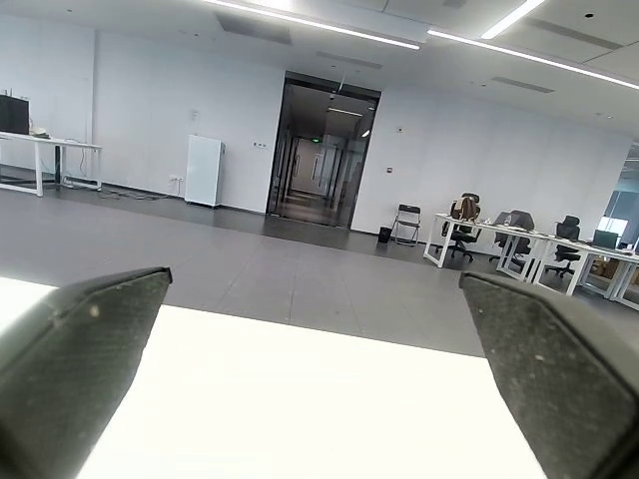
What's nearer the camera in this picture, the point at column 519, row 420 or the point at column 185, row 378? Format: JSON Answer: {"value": "point at column 519, row 420"}
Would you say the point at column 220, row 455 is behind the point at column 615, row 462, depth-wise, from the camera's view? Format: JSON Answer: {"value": true}
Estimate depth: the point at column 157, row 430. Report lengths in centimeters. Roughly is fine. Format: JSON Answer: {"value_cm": 24}
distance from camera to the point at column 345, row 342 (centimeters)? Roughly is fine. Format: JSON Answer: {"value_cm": 43}
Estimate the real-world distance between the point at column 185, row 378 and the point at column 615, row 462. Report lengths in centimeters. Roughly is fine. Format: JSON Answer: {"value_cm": 32}
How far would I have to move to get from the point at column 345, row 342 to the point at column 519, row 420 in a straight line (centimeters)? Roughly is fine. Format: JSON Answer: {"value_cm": 37}
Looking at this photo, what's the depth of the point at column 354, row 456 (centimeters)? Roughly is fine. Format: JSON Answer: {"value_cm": 25}
